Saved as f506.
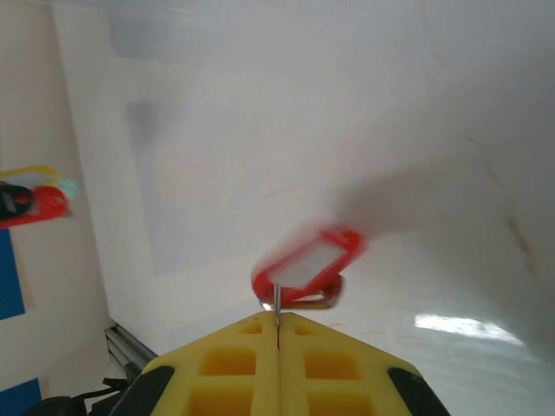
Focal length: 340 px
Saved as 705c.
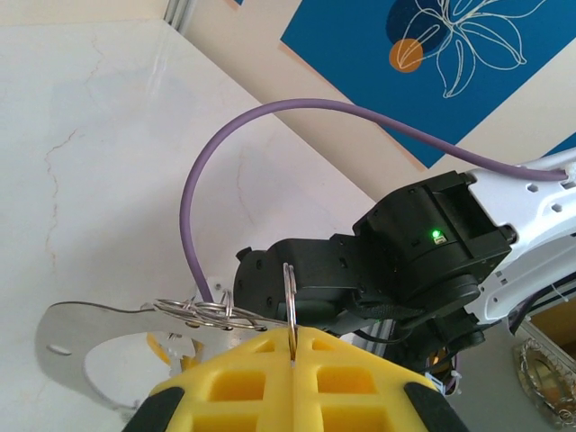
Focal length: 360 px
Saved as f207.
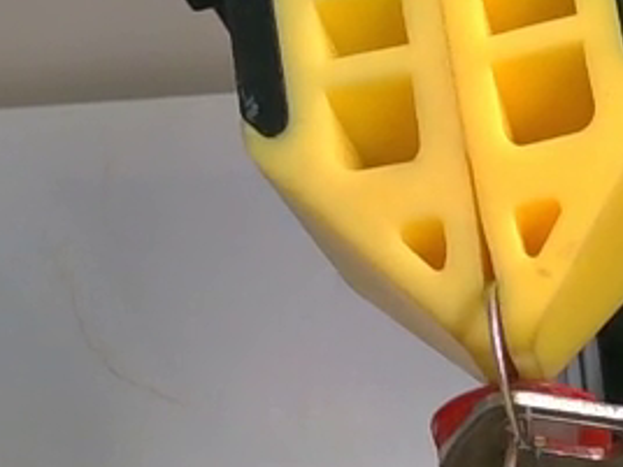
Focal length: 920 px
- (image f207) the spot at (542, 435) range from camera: 3.9 inches.
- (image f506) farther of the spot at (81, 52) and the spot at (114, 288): The spot at (114, 288).
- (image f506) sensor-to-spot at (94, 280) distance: 27.8 inches.
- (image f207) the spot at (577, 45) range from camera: 3.8 inches.
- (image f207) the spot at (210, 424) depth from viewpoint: 23.5 inches.
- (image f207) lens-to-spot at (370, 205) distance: 4.0 inches.
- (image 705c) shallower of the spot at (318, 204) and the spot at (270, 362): The spot at (270, 362).
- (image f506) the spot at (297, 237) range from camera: 6.0 inches.
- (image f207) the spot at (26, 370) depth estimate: 25.9 inches.
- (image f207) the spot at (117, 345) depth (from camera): 25.9 inches.
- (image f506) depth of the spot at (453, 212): 3.7 inches.
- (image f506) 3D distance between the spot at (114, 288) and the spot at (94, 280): 7.5 inches.
